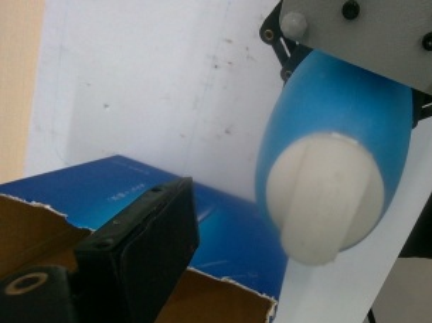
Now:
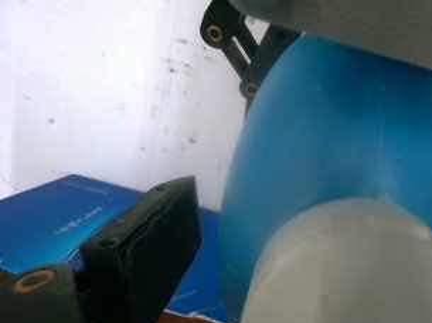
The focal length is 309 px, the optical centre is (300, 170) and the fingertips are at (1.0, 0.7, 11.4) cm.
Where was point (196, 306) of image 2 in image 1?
[227, 272]
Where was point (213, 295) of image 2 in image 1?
[241, 266]
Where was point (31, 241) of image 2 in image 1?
[87, 204]
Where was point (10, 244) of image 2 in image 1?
[67, 207]
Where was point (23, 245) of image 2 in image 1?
[80, 208]
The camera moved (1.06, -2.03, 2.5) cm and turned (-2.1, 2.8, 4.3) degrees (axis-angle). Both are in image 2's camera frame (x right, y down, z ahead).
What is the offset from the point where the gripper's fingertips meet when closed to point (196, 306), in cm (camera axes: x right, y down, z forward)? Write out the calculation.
Same point in image 1: (227, 272)
Lens distortion: small
Corrected for the turn = (227, 272) rotated by (2.1, -2.8, -4.3) degrees = (219, 266)
Shift in y = 266 - 306 = -40 px
Pixels from centre = 266 - 170 = 96 px
Depth = (focal length × move down - pixels from centre × move ahead) / shift = (309 × (-2.03) - 96 × 2.5) / (-40) = (-627.27 - 240) / (-40) = -867.27 / (-40) = 21.7 cm
Right of the camera ≈ -7.4 cm
Down from the camera ≈ 9.7 cm
From the fingertips = (right, down, depth) - fingertips = (-7.4, 9.7, 21.7) - (1.0, 0.7, 11.4) = (-8.4, 9.0, 10.3) cm
Is that point where the fingertips would close? no
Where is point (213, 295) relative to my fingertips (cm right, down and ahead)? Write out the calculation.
Same point in image 1: (241, 266)
Lens distortion: small
Corrected for the turn = (241, 266) rotated by (2.1, -2.8, -4.3) degrees = (233, 259)
Shift in y = 259 - 295 = -36 px
Pixels from centre = 259 - 170 = 89 px
Depth = (focal length × move down - pixels from centre × move ahead) / shift = (309 × (-2.03) - 89 × 2.5) / (-36) = (-627.27 - 222.5) / (-36) = -849.77 / (-36) = 23.6 cm
Right of the camera = (x - centre x) × depth / focal length = (213 - 300) × 23.6 / 309 = -6.6 cm
Down from the camera = (y - centre y) × depth / focal length = (295 - 170) × 23.6 / 309 = 9.5 cm
From the fingertips = (right, down, depth) - fingertips = (-6.6, 9.5, 23.6) - (1.0, 0.7, 11.4) = (-7.6, 8.8, 12.2) cm
Is that point where the fingertips would close? no
